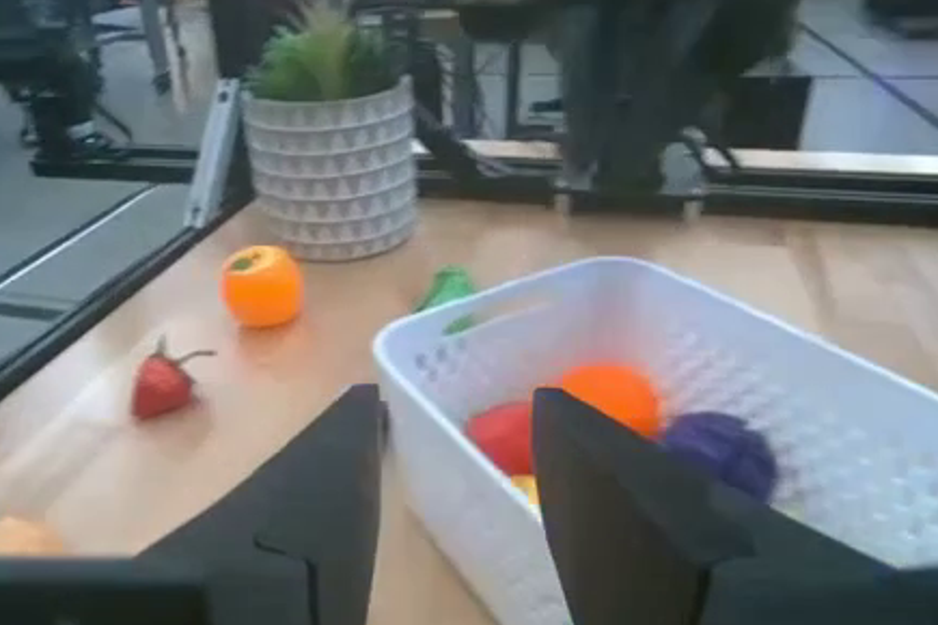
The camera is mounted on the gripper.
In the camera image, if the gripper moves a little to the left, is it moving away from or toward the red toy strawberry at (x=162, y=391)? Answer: Toward.
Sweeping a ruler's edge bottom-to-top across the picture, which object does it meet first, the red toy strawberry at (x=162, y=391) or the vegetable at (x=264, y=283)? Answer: The red toy strawberry.
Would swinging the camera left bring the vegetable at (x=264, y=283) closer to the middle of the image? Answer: Yes.
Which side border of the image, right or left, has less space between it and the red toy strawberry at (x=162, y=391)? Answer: Left.
